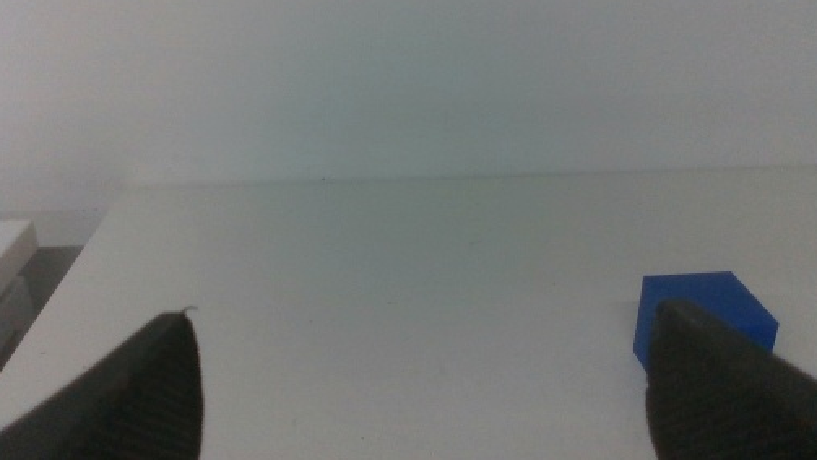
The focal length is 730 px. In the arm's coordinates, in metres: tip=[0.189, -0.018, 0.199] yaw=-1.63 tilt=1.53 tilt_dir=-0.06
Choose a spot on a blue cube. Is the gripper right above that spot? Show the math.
Blue cube: pixel (712, 290)
Going straight down, the gripper lands: below the picture
Error right in the picture ≈ 0.163 m
Error up in the picture ≈ 0.236 m
Picture right, in the arm's axes = (cos(yaw), sin(yaw)) = (cos(-1.63), sin(-1.63)) = (-0.059, -0.998)
Picture up, in the arm's axes = (-sin(yaw), cos(yaw)) = (0.998, -0.059)
Move = error right × picture right + error up × picture up = 0.163 × (-0.059, -0.998) + 0.236 × (0.998, -0.059) = (0.226, -0.177) m
New position = tip + move = (0.189, -0.018) + (0.226, -0.177) = (0.415, -0.195) m
Distance to move = √(0.226² + (-0.177)²) = 0.287 m
Lined up (within 0.02 m)? 0.287 ≥ 0.02, so no
